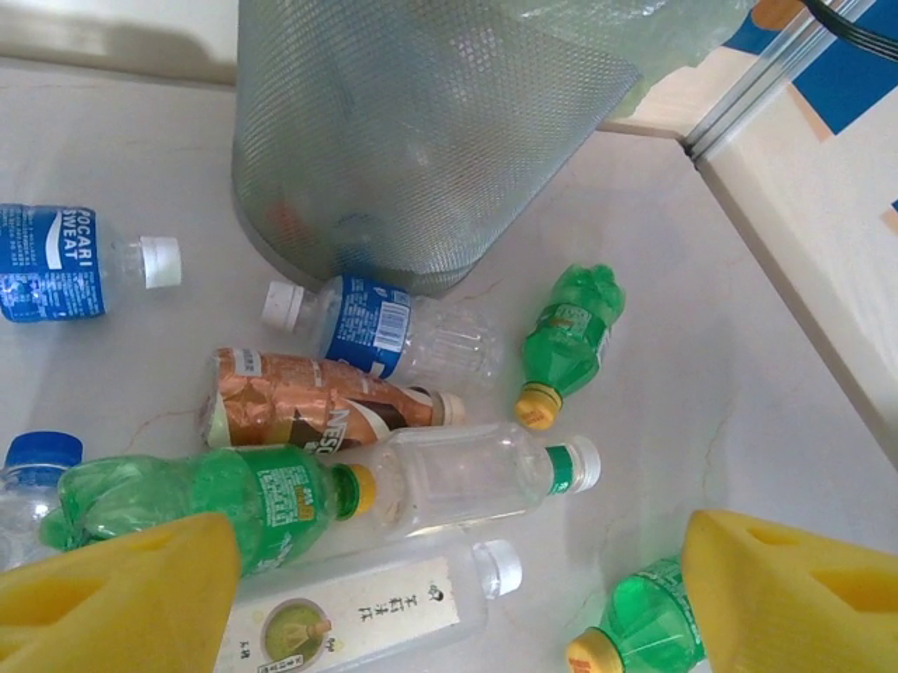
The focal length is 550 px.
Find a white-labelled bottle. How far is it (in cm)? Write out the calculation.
Pixel: (407, 340)
Edges: (266, 298), (501, 365)
Apparent size = sqrt((501 - 266)^2 + (365 - 298)^2) = 244 px
True size: about 15.9 cm
Depth = focal length * true size / apparent size = 550 * 15.9 / 244 = 35.8 cm
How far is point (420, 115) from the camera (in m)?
0.265
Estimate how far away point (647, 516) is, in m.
0.429
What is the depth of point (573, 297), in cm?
44.4
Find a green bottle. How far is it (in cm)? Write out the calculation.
Pixel: (566, 344)
Edges: (534, 329), (599, 363)
Apparent size = sqrt((599 - 534)^2 + (363 - 329)^2) = 73 px
True size: about 5.5 cm
Depth = focal length * true size / apparent size = 550 * 5.5 / 73 = 41.4 cm
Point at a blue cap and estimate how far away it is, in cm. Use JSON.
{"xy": [42, 447], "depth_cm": 26.3}
